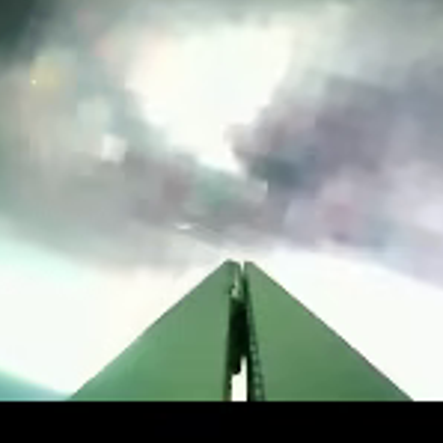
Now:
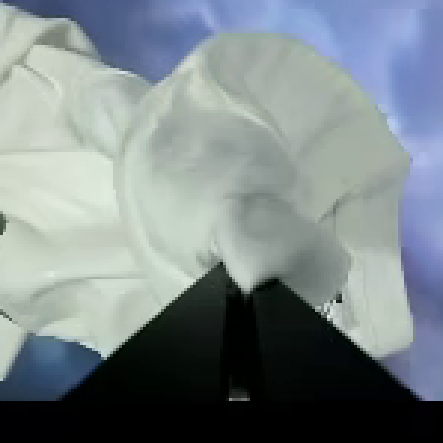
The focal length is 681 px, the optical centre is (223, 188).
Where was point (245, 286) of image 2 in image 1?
moved
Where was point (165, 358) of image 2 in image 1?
on the gripper
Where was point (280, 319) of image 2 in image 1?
on the gripper
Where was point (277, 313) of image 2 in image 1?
on the gripper
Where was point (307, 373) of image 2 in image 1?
on the gripper
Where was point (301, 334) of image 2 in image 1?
on the gripper
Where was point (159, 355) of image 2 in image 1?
on the gripper
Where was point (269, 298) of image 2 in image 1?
on the gripper
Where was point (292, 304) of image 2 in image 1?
on the gripper
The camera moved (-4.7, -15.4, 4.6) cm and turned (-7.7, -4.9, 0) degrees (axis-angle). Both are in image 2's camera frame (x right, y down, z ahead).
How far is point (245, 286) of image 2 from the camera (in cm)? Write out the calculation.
Same point in image 1: it moved, so can't triangulate
Estimated depth ≈ 14.8 cm
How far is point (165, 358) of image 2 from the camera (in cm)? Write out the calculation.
Same point in image 1: it moves with the camera, so can't triangulate
Estimated depth ≈ 11.1 cm
